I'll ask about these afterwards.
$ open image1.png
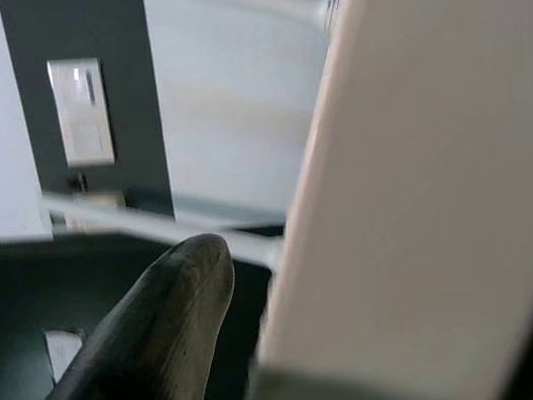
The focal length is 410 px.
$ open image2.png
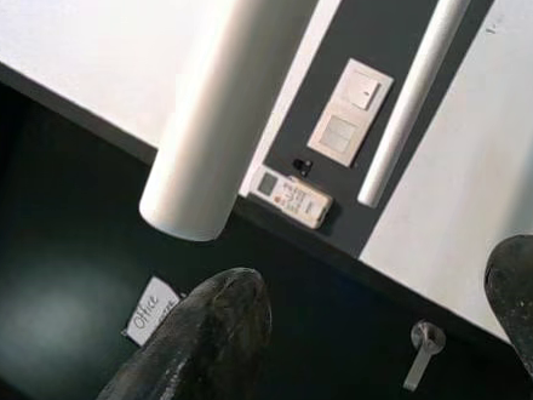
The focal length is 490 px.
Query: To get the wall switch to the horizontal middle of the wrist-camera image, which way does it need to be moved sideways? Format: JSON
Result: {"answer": "left"}
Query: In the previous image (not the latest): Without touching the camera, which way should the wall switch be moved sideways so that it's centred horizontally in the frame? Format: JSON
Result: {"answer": "right"}
